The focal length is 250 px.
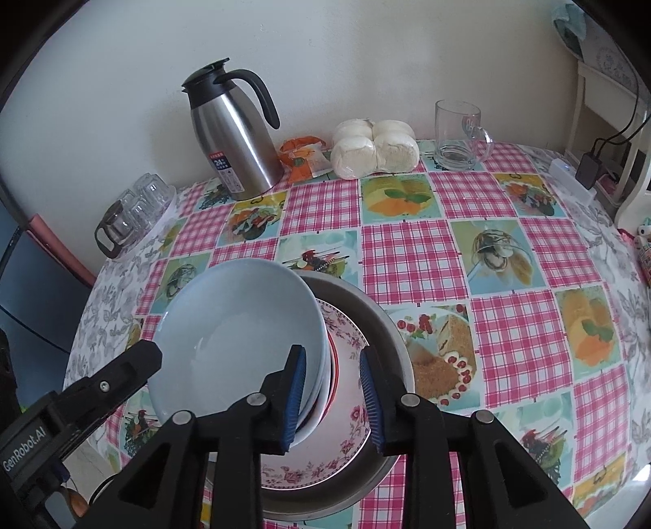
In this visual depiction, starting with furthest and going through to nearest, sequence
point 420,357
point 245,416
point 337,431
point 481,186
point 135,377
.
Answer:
point 481,186
point 420,357
point 337,431
point 135,377
point 245,416

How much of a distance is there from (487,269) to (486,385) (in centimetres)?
14.0

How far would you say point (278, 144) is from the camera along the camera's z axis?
1.665 feet

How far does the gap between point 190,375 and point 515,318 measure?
31.2cm

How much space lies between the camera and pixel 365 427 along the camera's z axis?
0.165 meters

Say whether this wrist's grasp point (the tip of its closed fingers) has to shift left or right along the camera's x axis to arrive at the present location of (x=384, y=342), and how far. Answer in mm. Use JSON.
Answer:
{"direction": "right", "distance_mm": 43}

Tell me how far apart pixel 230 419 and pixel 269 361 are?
0.080 metres

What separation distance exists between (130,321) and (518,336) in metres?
0.602

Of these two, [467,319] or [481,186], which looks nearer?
[467,319]

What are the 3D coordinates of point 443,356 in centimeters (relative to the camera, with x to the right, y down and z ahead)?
(11.5, 7.0, 22.8)

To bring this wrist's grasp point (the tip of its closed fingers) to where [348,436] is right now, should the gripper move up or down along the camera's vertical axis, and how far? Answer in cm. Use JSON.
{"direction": "down", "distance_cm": 8.3}

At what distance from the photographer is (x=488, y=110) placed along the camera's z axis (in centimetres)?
36.7

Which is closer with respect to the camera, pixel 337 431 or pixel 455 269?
pixel 337 431

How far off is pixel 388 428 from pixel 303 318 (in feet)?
0.259

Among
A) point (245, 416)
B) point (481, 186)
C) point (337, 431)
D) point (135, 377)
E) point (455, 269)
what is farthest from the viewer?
point (481, 186)

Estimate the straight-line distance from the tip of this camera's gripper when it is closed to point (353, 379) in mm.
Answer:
86

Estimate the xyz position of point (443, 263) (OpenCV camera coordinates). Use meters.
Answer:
(0.137, -0.028, 0.280)

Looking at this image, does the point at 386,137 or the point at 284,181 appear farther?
the point at 284,181

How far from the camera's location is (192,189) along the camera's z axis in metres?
0.556

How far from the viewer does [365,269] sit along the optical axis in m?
0.302

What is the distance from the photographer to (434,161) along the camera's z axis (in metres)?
0.393

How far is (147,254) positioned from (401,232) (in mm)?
530

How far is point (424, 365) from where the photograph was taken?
0.229 meters

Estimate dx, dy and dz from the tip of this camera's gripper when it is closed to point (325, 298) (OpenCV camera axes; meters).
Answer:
(-0.006, -0.026, 0.100)

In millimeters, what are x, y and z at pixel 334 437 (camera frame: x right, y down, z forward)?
(3, 124, 180)

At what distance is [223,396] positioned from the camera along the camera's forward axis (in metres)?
0.136

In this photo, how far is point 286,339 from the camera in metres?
0.140
